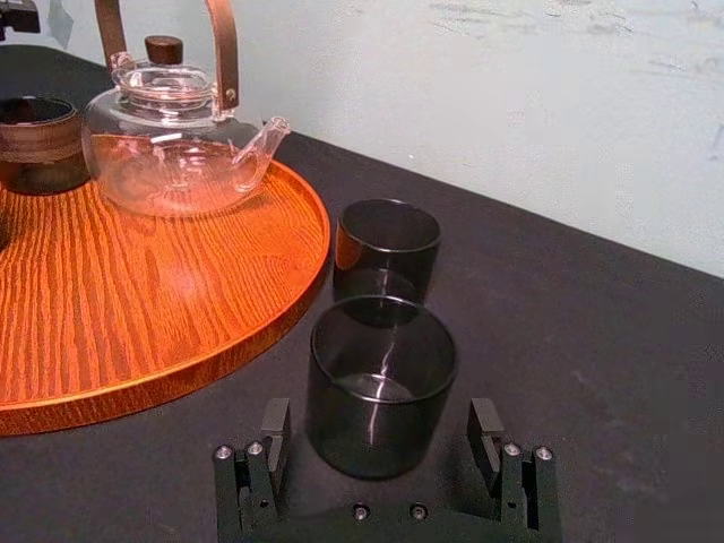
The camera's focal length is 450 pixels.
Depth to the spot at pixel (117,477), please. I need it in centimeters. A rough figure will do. Around 19 cm.
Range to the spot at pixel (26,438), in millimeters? The depth is 202 mm.
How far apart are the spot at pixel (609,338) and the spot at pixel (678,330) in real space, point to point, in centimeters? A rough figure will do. Roughly 6 cm in a straight line.
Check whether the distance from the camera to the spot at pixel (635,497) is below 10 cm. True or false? false
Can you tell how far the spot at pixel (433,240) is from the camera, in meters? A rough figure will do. That's 0.28 m.
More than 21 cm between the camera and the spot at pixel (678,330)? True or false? true
